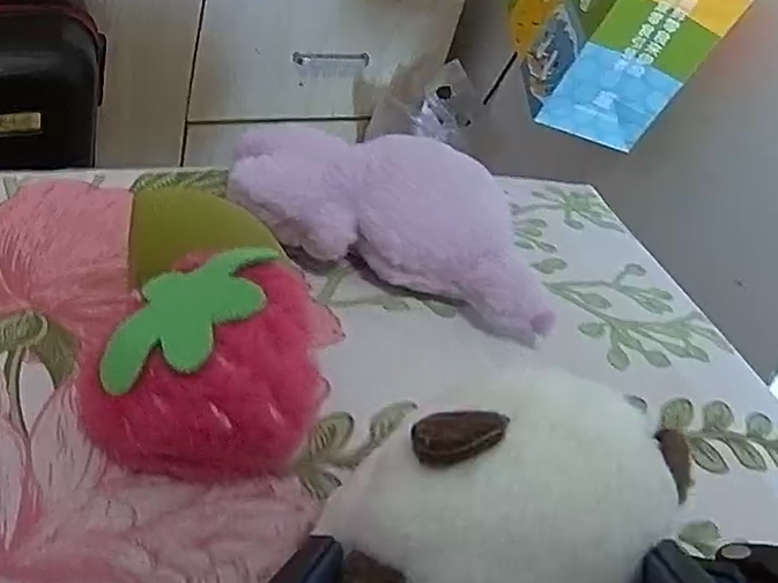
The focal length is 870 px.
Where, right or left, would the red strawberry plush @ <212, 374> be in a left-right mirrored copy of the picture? Right.
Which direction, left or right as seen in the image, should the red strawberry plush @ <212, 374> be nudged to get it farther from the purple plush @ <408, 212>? Left.
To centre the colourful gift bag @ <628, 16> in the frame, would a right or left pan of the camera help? Right.
